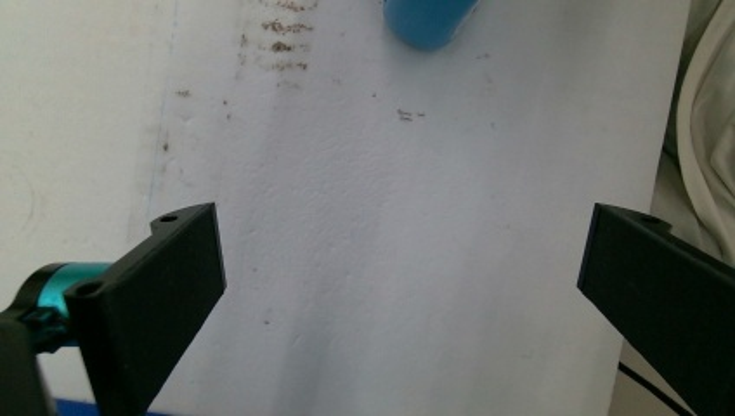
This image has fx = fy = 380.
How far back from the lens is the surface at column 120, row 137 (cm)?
About 21.0 centimetres
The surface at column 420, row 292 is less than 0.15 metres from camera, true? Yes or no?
No
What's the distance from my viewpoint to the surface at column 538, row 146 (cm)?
About 22.7 centimetres
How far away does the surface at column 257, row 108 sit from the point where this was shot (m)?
About 0.214 metres
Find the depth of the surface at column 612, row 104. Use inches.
About 9.0 inches
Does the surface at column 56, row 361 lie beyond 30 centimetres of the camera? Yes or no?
No
